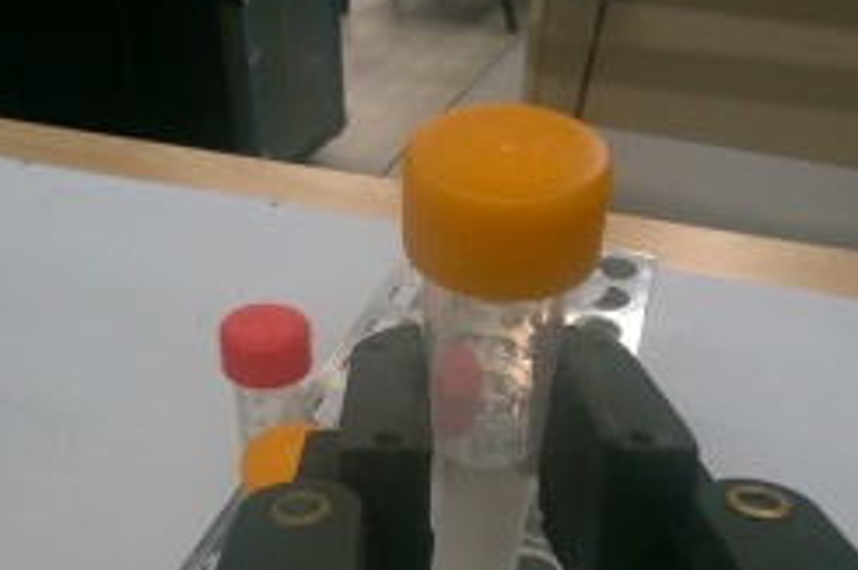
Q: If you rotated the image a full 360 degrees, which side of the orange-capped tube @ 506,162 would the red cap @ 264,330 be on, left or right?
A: Left
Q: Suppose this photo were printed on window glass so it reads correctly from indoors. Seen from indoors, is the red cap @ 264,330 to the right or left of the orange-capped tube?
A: Left
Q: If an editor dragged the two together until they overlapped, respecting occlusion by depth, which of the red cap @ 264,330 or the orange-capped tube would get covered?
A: The red cap
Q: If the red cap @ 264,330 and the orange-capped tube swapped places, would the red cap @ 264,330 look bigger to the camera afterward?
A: Yes
